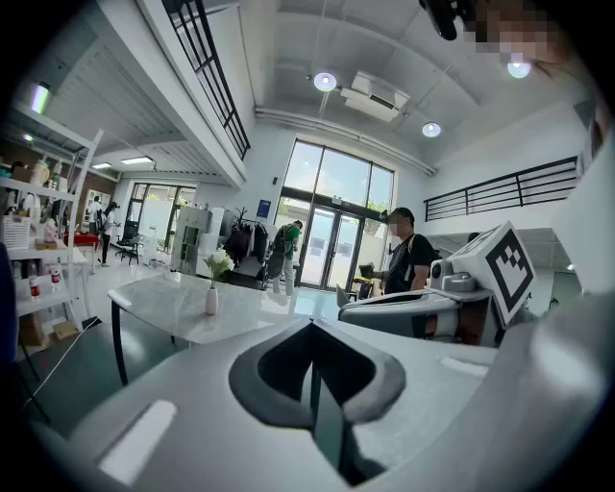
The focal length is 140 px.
Between the spot at pixel (213,296) and the spot at pixel (399,148), the one closer to the camera is the spot at pixel (213,296).
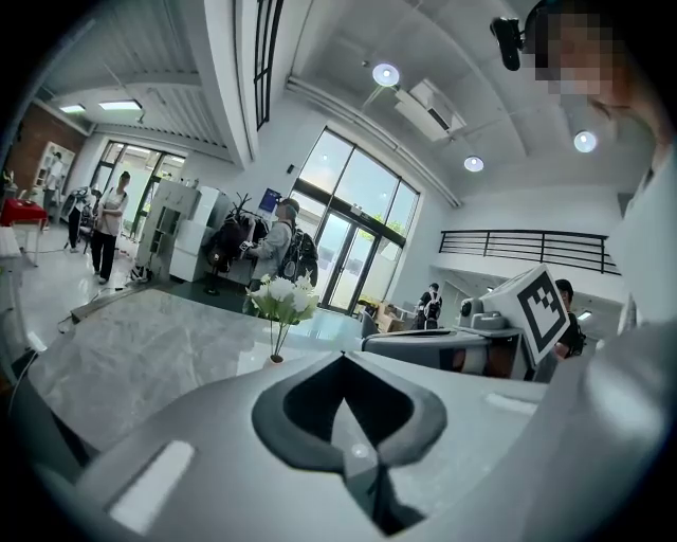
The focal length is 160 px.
Between the spot at pixel (230,265) and the flowers @ (282,299), the one closer to the camera is the flowers @ (282,299).
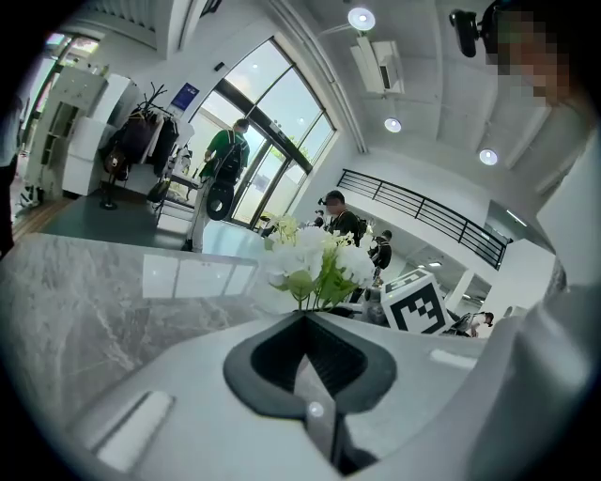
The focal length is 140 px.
Between the spot at pixel (211,238) and the spot at pixel (274,194), the one closer to the camera is the spot at pixel (211,238).
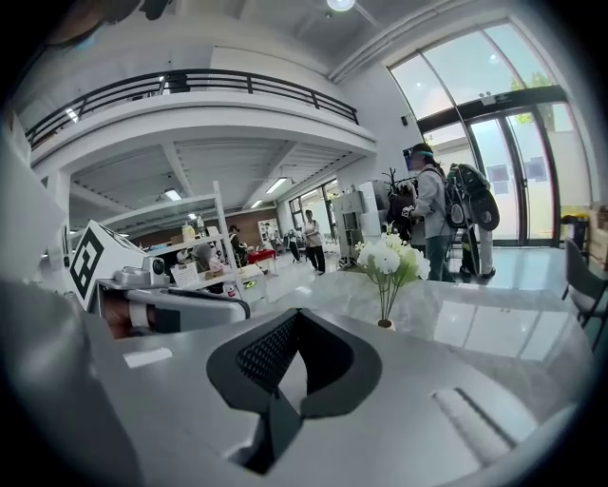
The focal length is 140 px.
Between the flowers @ (388,259) and the spot at pixel (353,213), the one closer to the camera is the flowers @ (388,259).
